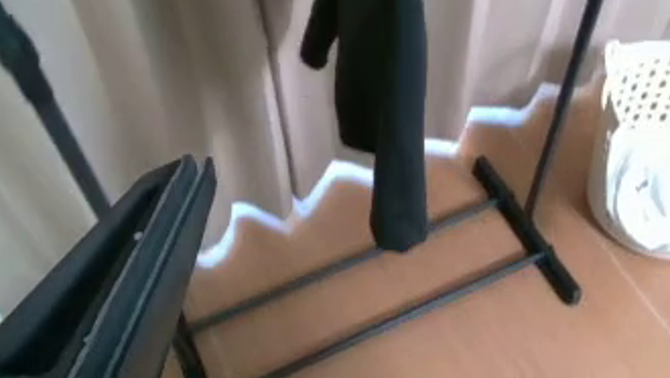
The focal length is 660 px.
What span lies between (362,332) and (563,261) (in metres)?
0.468

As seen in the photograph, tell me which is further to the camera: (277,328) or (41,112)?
(277,328)

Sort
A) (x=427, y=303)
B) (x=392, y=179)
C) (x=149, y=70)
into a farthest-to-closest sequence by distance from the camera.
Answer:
1. (x=427, y=303)
2. (x=149, y=70)
3. (x=392, y=179)

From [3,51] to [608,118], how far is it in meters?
1.034

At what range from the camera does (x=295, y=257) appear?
145.8 cm

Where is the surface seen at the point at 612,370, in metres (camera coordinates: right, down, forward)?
(0.545, 0.358, 1.243)

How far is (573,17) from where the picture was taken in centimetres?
145.8

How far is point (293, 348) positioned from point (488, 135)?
722 mm

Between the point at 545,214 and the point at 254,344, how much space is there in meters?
0.704

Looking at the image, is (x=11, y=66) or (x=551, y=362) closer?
(x=11, y=66)

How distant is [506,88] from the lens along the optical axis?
5.197 feet

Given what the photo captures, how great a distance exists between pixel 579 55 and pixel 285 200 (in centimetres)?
68.3

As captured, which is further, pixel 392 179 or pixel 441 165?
pixel 441 165

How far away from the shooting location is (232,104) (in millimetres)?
1236

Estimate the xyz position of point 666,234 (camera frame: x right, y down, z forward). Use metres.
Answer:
(0.587, 0.081, 1.115)

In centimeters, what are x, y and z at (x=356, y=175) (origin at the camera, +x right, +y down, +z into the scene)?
(5.4, -3.0, 157.2)

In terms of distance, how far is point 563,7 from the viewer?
1.427m

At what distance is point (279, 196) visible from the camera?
1417 mm

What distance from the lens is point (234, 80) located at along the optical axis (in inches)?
46.61

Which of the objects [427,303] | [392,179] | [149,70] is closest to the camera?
[392,179]

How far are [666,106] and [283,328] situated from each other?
38.74 inches

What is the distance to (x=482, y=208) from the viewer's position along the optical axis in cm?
148.3

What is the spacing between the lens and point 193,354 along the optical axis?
4.275ft
